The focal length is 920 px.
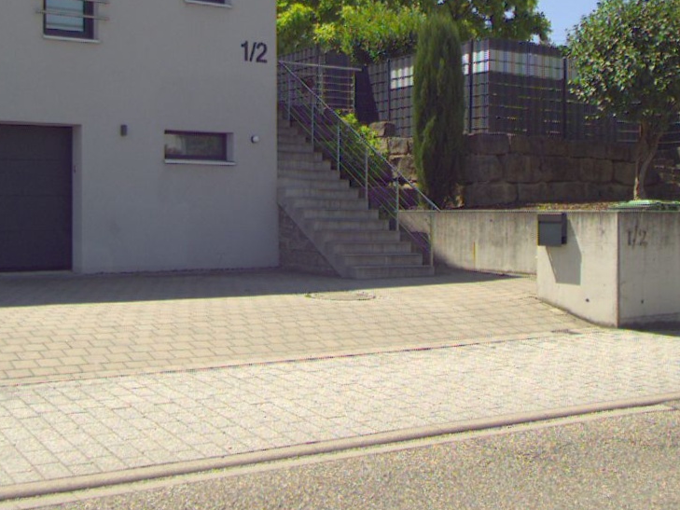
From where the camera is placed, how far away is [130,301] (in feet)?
31.2

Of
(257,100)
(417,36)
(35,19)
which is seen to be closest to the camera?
(35,19)

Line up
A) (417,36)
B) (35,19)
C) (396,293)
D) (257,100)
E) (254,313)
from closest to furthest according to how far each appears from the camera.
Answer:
(254,313) → (396,293) → (35,19) → (257,100) → (417,36)

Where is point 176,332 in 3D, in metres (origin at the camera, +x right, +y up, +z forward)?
(-1.52, -0.69, 8.40)

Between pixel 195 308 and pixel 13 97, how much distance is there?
538cm

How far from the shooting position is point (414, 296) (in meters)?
11.0

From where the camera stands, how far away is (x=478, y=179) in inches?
652

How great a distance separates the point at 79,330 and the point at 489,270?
7216 mm

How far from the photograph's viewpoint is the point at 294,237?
14.9 metres

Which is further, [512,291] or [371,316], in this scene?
[512,291]

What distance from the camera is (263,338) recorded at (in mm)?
8637

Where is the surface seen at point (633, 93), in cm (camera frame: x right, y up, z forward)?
(473, 253, 1527)

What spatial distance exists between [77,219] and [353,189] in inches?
201

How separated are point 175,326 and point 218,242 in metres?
6.32

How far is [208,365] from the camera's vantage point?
7.32 meters

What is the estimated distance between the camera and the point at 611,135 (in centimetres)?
2032

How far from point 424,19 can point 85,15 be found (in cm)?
612

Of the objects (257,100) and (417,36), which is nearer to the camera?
(257,100)

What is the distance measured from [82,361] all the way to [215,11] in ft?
28.1

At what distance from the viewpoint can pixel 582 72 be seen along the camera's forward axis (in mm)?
15971

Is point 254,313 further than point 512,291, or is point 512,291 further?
point 512,291

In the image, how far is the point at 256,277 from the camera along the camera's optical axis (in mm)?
12594

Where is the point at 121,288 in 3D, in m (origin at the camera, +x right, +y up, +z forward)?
(-2.61, -0.39, 10.77)
